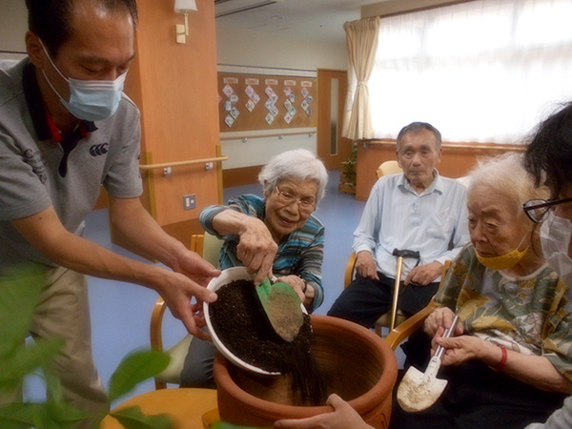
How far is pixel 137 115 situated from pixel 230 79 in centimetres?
567

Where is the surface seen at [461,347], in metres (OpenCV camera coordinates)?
(0.47, 0.36, 1.12)

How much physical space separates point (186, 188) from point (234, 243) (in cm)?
250

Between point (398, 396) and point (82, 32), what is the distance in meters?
1.14

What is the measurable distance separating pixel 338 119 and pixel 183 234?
19.2ft

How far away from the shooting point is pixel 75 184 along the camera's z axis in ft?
3.92

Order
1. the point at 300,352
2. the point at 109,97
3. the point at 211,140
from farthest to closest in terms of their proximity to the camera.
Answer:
1. the point at 211,140
2. the point at 109,97
3. the point at 300,352

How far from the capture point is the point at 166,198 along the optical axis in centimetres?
369

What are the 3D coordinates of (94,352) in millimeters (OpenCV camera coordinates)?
(-1042, 751, 2285)

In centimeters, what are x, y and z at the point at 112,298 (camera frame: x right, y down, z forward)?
(-124, 61, 301)

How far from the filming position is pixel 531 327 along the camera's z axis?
1.16 metres

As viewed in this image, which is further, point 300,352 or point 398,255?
point 398,255

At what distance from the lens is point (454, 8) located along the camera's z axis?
184 inches

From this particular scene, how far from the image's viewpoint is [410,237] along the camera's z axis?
216 cm

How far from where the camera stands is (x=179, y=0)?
10.7ft

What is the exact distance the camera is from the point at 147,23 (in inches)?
130

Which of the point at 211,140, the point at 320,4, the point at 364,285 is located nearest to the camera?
the point at 364,285

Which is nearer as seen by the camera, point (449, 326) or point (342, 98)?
point (449, 326)

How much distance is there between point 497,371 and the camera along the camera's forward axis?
45.3 inches

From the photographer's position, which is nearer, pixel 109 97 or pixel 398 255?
pixel 109 97

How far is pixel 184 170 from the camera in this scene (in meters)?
3.78

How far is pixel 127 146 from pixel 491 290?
1206 mm

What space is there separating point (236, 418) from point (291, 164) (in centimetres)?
94
